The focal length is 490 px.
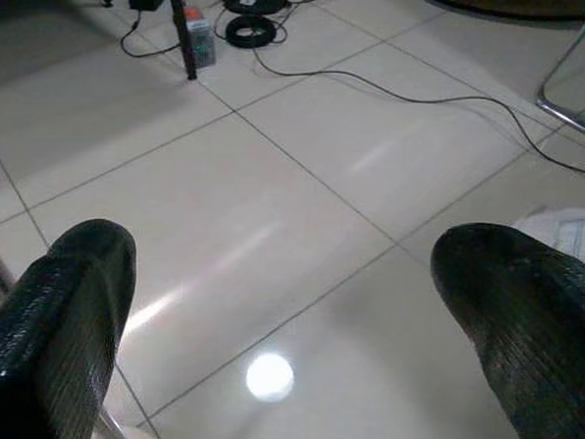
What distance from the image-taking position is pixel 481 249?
3.66 inches

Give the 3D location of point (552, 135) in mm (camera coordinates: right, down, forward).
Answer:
(583, -189, 1133)

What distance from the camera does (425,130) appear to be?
1.144 metres

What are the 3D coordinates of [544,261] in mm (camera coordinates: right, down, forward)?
(40, 7, 80)

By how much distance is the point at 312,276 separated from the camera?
0.882m

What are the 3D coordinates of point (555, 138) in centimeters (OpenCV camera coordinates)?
(58.9, -18.3, 113.0)

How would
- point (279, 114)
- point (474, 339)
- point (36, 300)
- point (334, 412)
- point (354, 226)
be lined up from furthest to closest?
point (279, 114) → point (354, 226) → point (334, 412) → point (474, 339) → point (36, 300)

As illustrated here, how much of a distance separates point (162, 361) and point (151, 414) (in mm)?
84

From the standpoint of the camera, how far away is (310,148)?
1.100 metres

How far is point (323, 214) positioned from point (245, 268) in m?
0.196

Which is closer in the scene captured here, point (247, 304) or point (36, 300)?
point (36, 300)

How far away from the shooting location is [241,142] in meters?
1.115

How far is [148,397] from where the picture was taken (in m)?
0.735

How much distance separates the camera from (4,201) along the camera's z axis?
98.7 centimetres

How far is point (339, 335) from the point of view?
2.658ft

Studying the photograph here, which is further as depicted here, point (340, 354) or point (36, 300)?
point (340, 354)

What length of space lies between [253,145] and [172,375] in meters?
0.553

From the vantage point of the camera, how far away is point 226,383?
2.470 feet

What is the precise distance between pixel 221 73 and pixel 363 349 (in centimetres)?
84.1

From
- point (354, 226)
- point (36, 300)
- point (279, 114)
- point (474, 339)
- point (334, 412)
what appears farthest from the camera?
point (279, 114)

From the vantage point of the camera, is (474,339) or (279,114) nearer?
(474,339)

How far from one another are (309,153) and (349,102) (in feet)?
0.712

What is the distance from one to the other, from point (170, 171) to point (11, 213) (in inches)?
13.35
